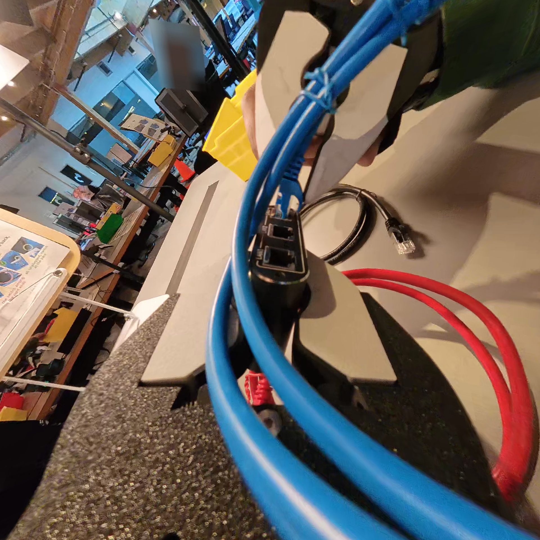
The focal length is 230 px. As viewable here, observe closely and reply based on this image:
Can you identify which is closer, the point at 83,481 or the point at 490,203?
the point at 83,481

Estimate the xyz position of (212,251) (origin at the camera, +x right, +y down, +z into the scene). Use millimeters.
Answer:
(-110, -34, 430)

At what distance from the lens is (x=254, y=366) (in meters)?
0.088

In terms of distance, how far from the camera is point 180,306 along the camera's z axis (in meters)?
0.086

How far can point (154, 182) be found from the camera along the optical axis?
2054mm

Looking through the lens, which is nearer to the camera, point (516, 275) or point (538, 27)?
point (516, 275)

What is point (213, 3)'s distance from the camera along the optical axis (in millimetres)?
4968

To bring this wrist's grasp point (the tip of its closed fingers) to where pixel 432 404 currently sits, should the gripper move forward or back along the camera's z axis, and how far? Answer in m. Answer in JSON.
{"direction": "back", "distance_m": 0.087}

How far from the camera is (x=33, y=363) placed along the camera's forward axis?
61.84 inches

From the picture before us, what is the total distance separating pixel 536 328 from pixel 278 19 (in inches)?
8.76

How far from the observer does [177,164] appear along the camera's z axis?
4.240 metres

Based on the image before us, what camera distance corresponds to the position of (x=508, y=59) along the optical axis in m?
0.184

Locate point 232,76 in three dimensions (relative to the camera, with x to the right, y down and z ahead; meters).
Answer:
(-0.693, -3.547, 4.149)

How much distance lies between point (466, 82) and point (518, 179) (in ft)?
0.309

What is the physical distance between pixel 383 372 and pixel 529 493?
0.417 ft

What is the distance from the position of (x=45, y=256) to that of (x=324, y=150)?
0.512 m

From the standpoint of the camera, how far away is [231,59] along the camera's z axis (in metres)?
1.216

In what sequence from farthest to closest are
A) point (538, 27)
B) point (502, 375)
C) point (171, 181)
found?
point (171, 181), point (538, 27), point (502, 375)

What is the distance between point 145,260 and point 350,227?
4084mm

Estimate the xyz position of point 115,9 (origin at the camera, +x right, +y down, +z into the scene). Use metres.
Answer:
(-3.390, -5.710, 4.970)

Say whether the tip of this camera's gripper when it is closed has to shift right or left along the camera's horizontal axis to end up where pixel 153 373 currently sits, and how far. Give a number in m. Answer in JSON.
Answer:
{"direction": "left", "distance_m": 0.032}

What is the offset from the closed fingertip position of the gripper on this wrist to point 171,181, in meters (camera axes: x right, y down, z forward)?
(-0.946, -0.841, 2.037)

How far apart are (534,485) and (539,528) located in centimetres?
1.6

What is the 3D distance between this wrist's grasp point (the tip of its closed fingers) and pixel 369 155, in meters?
0.100

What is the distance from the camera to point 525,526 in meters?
0.104

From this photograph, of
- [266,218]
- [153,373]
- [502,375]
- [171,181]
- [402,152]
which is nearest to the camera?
[153,373]
